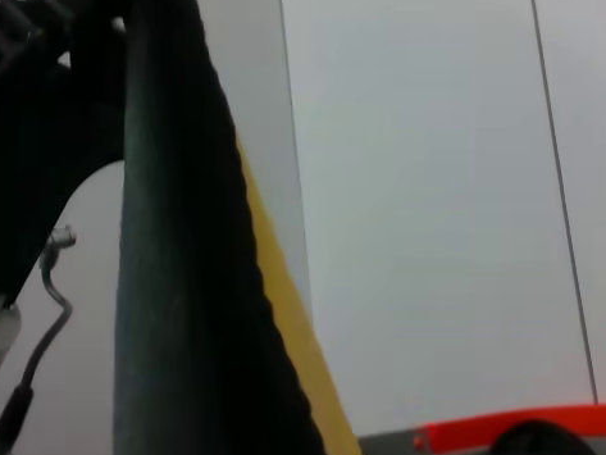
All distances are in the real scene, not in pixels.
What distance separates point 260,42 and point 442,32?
288mm

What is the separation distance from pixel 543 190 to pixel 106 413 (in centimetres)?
48.0

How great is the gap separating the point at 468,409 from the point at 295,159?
0.408 metres

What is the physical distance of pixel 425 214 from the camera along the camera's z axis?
801 mm

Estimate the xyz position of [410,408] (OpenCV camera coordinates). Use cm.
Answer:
(11.3, 19.0, 81.0)

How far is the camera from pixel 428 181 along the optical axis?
0.800m

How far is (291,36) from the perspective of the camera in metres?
1.026

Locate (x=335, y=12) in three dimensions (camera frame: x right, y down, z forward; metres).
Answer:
(0.039, -0.260, 0.948)

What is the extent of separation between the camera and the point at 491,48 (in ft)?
2.433

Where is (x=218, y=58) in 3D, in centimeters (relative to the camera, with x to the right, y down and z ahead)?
(-10.3, -20.7, 96.1)

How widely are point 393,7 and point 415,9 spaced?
37 mm

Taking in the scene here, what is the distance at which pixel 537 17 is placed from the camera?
2.297ft

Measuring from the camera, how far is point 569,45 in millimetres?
670

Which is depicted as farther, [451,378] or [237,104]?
[237,104]

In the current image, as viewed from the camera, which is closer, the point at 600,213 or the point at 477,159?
the point at 600,213

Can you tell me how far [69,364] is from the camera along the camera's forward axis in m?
0.781

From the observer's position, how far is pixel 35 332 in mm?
768

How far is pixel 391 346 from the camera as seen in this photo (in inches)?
32.99

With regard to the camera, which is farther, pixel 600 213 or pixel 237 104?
pixel 237 104

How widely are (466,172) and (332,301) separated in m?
0.258

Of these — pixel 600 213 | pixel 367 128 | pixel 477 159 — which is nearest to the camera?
pixel 600 213

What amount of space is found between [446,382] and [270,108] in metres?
0.423

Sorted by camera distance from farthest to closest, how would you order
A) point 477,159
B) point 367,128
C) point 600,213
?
point 367,128, point 477,159, point 600,213
